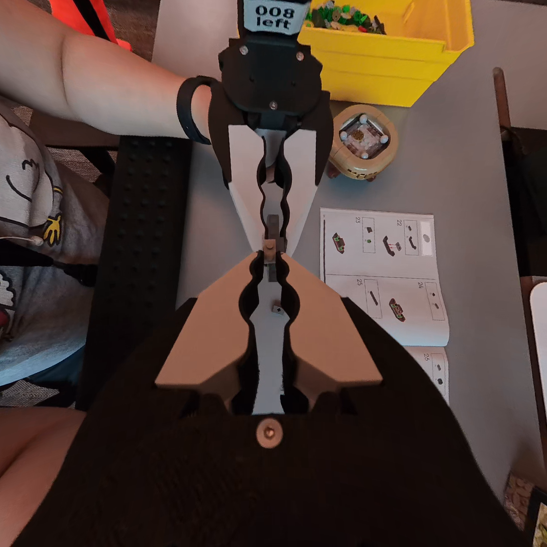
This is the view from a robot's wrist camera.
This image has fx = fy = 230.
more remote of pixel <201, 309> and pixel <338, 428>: pixel <201, 309>
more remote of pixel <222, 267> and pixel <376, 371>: pixel <222, 267>
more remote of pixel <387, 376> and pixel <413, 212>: pixel <413, 212>
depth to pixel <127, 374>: 2.6 in
